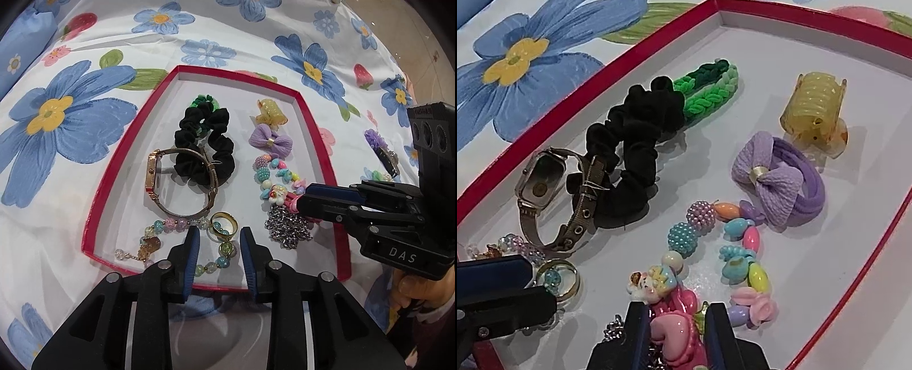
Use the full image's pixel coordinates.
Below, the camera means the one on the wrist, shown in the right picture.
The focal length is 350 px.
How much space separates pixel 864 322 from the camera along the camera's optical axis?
4.63 inches

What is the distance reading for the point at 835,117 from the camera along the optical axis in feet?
0.512

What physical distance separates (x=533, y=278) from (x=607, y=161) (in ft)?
0.244

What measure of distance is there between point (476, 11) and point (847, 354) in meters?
0.634

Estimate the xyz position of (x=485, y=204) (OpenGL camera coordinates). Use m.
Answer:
(-0.136, -0.011, -0.215)

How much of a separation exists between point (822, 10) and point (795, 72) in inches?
3.37

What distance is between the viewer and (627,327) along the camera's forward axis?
100mm

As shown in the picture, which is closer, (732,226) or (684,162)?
(732,226)

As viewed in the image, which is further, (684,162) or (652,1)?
(652,1)

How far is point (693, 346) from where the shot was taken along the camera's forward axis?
4.62 inches

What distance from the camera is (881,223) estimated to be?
0.458ft

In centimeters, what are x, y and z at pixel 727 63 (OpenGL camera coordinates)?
(2.9, 8.1, -22.5)

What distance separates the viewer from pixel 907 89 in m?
0.184

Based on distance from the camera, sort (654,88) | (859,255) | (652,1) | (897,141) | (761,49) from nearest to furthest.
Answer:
1. (859,255)
2. (897,141)
3. (654,88)
4. (761,49)
5. (652,1)

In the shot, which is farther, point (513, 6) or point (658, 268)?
point (513, 6)

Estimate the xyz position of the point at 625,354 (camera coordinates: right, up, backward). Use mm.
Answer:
(-16, -45, -86)

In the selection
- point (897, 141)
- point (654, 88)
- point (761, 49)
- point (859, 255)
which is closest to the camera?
point (859, 255)

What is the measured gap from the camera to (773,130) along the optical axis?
193 mm

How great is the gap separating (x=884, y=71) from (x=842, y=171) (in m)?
0.094

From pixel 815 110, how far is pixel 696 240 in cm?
8.3

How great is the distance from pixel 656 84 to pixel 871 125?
0.406 feet

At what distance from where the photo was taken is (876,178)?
0.154 m

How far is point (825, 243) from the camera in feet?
0.467
